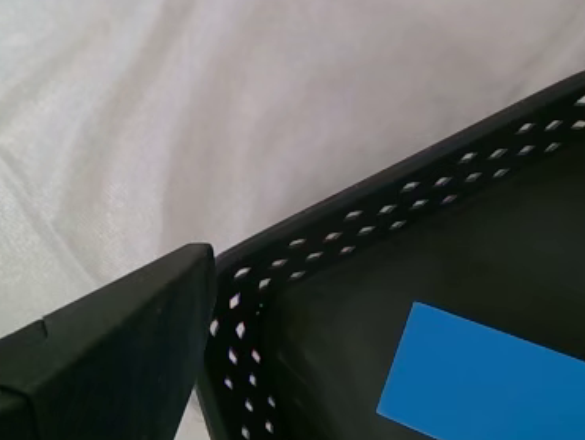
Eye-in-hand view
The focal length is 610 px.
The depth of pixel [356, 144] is 11.2 in.
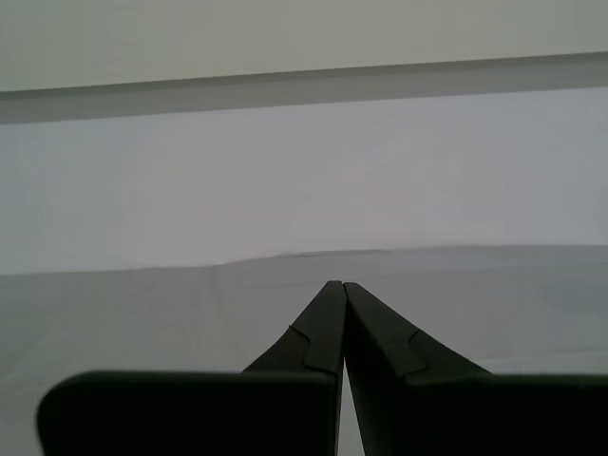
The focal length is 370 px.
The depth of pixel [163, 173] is 19.5 in.
